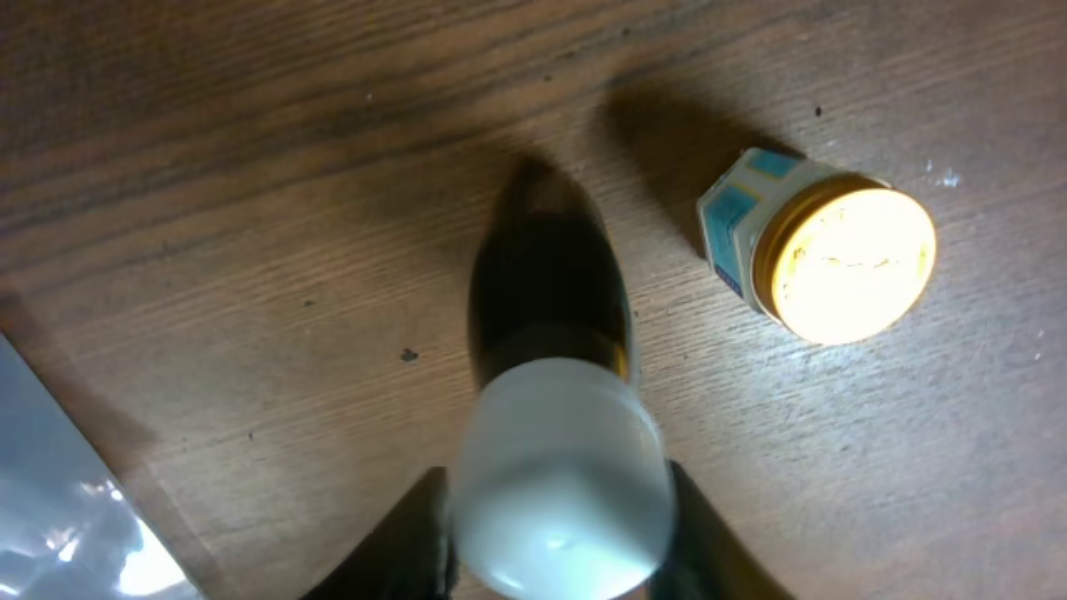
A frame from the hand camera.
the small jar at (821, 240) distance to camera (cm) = 12
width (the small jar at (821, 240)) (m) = 0.04
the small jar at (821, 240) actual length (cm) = 6
